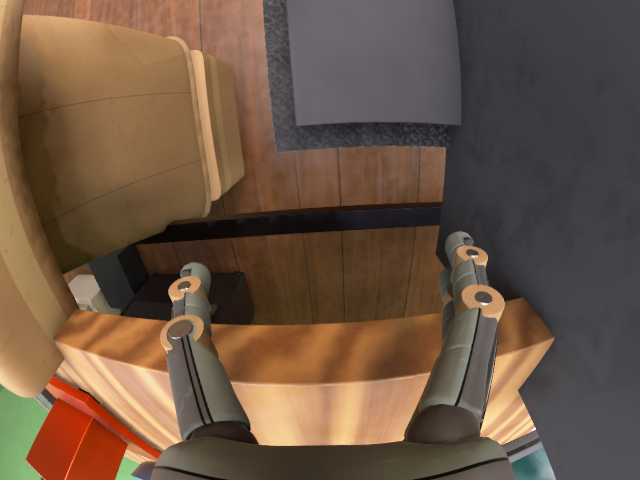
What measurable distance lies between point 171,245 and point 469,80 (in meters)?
1.112

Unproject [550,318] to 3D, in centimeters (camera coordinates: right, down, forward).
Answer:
(16.6, 5.6, 12.8)

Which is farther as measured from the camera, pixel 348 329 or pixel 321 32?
pixel 321 32

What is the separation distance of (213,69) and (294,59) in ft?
1.541

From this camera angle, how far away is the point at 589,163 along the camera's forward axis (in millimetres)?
87

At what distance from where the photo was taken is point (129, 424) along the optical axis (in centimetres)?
21.4

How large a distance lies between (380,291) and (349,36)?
0.982m

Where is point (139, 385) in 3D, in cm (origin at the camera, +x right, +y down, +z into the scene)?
(-14.2, 11.4, 14.6)

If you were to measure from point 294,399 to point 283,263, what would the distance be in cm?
87.4

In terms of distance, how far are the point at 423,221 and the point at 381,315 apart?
0.763 metres

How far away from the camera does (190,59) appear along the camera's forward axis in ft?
1.494

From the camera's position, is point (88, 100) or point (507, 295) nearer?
point (507, 295)

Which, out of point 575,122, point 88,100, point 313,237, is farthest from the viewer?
point 313,237

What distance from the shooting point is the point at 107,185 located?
0.290 m

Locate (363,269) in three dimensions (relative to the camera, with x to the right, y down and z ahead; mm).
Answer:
(172, 117, 1010)

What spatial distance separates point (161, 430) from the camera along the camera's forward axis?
0.654 feet

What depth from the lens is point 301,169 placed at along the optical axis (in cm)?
83.2

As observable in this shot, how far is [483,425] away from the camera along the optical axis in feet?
0.606

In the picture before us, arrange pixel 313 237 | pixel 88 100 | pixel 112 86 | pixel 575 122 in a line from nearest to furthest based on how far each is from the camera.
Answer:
1. pixel 575 122
2. pixel 88 100
3. pixel 112 86
4. pixel 313 237

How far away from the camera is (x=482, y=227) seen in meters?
0.228

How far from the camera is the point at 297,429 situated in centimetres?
16.0

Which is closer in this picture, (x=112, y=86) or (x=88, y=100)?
(x=88, y=100)

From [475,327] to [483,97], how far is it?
0.776 feet
